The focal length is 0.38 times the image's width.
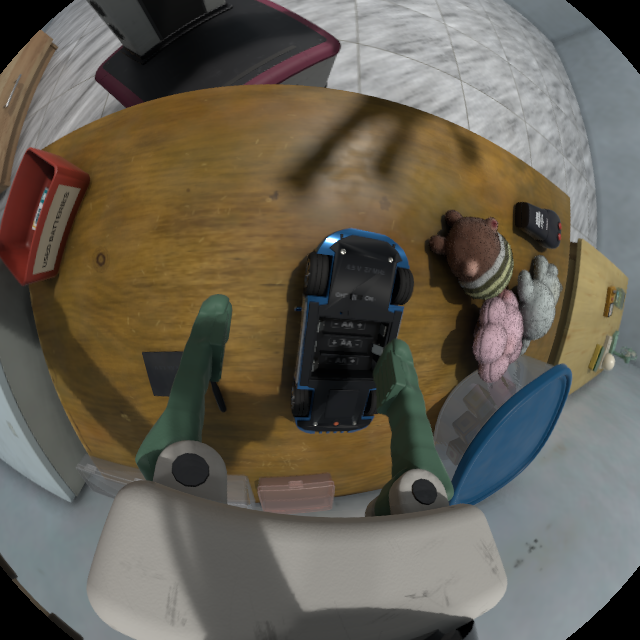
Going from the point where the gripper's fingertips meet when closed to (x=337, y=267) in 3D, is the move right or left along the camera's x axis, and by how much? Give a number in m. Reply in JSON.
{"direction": "right", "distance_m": 0.019}

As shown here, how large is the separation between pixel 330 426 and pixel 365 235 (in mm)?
161

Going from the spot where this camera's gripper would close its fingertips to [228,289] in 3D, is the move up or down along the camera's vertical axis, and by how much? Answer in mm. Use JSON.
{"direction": "up", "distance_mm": 38}

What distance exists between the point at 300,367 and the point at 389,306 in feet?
0.268

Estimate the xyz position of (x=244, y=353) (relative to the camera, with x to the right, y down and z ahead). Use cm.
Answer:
(-7.0, 3.1, 21.7)

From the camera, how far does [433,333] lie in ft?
0.806

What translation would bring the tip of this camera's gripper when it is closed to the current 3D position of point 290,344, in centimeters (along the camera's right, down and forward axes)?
(-2.0, 1.1, 8.7)

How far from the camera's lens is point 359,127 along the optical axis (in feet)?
0.562

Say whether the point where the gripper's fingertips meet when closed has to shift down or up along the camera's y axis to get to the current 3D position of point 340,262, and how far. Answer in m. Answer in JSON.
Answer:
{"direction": "up", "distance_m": 0.050}

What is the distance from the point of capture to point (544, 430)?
9.78 inches

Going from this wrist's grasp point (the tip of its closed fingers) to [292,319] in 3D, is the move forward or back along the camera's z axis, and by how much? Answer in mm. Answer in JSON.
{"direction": "forward", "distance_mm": 80}

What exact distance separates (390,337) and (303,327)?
68mm

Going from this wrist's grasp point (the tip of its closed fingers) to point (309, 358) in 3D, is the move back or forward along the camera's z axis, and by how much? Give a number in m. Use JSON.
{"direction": "forward", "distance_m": 0.043}

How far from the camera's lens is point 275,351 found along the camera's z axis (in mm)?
221

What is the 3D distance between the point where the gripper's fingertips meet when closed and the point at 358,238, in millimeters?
78

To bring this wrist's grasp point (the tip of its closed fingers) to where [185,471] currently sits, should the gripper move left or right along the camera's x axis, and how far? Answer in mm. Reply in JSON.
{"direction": "left", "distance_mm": 24}

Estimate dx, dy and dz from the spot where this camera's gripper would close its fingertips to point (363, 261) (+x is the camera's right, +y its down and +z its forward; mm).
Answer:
(37, -52, 28)

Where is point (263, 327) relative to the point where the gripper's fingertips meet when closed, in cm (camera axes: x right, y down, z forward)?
(-4.4, -0.5, 7.8)

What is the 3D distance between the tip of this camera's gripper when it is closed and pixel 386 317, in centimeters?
7.3

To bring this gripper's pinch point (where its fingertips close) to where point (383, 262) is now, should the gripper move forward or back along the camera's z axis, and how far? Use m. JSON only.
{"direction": "forward", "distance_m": 0.031}
